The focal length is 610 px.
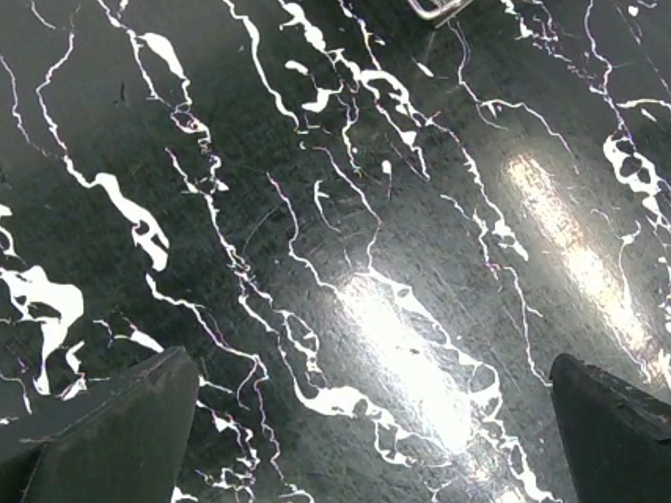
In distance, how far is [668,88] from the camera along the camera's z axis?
362mm

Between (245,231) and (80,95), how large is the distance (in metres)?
0.10

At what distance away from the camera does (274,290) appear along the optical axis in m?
0.30

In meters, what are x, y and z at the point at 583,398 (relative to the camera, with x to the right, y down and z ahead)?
(0.053, 0.031, 0.125)

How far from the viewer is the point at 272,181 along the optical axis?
311 mm

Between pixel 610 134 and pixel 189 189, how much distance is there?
238 mm

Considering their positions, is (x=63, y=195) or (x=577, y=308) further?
(x=577, y=308)

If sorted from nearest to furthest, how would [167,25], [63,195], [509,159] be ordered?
[63,195] → [167,25] → [509,159]

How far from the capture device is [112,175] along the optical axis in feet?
0.98

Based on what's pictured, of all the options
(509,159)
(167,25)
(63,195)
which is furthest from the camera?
(509,159)

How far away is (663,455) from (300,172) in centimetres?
24.5

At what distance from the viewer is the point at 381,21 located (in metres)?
0.33

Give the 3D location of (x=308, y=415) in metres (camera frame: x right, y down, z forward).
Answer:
(-0.013, 0.080, 0.297)

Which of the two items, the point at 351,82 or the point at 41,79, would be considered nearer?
the point at 41,79

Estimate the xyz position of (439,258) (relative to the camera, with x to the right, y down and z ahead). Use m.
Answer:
(0.055, 0.004, 0.320)

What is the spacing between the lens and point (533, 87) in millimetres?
345

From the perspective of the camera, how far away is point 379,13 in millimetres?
334

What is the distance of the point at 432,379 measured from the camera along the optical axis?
1.017ft

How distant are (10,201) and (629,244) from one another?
12.63 inches

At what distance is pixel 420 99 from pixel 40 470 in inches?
11.27

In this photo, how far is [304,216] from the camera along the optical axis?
0.31m

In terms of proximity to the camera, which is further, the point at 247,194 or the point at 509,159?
the point at 509,159

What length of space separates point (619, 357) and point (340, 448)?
16.6 cm
